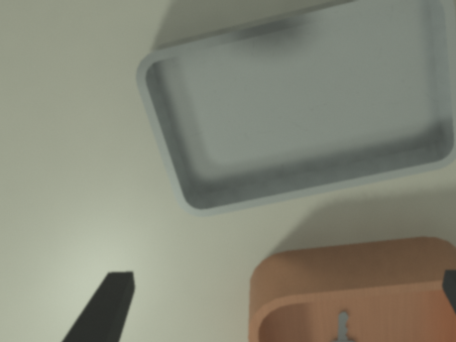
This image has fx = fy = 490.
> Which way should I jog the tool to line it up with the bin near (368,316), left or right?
right
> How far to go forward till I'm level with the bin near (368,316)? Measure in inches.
8.3 inches
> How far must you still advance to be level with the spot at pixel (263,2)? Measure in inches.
8.7 inches
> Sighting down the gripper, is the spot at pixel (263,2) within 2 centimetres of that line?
nope
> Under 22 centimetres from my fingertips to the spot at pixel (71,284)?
nope
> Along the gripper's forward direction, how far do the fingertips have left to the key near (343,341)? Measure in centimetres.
20.8 centimetres
